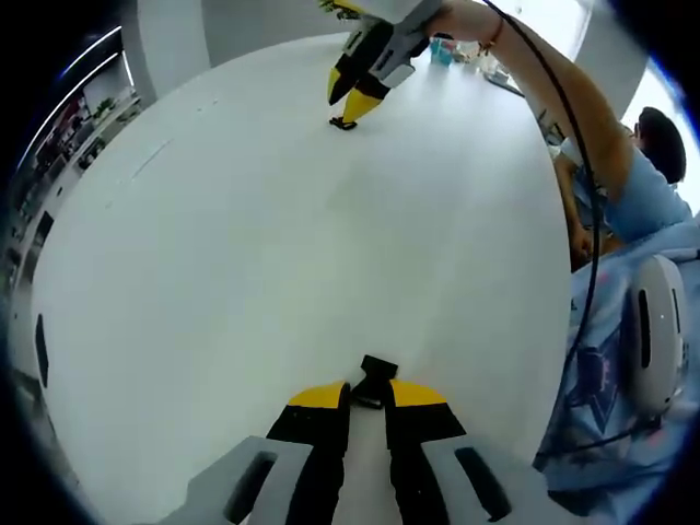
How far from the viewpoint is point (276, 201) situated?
17.2 cm

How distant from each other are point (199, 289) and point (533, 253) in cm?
27.5

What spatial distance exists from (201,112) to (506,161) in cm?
50.5

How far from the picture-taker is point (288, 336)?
0.129 metres

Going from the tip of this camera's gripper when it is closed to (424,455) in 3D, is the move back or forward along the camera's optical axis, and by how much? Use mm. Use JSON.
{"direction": "back", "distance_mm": 73}

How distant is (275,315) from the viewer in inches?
5.28

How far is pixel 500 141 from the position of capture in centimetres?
25.1

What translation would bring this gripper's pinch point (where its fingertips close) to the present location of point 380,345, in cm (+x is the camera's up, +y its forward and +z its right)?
(0.9, 0.6, 1.4)

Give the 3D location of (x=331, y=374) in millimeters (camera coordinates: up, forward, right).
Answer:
(-57, 122, -16)

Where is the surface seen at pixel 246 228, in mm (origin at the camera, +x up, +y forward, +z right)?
(35, 160, -87)

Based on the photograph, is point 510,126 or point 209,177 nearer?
point 209,177

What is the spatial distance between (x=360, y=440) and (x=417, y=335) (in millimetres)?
71

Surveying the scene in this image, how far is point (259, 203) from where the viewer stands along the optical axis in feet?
0.560

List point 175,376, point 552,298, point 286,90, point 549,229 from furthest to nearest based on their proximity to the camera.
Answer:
point 286,90, point 549,229, point 552,298, point 175,376

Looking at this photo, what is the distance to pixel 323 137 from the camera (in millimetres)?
215

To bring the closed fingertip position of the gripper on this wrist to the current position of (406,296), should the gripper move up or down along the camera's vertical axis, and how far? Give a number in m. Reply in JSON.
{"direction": "up", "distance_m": 0.036}

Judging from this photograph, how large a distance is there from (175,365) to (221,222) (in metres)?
0.117

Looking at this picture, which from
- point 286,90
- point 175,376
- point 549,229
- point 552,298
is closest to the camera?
point 175,376

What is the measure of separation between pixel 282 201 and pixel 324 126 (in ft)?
0.413

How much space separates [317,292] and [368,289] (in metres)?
0.031

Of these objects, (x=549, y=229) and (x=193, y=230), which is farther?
(x=549, y=229)

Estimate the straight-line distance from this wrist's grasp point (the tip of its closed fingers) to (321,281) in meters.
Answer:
0.055

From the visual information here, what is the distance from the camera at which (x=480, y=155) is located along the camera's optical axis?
223mm

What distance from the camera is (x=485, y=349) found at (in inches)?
5.15

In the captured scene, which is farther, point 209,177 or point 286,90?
point 286,90

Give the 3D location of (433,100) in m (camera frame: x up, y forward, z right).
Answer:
(0.290, 0.292, 0.122)

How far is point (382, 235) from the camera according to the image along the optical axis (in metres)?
0.163
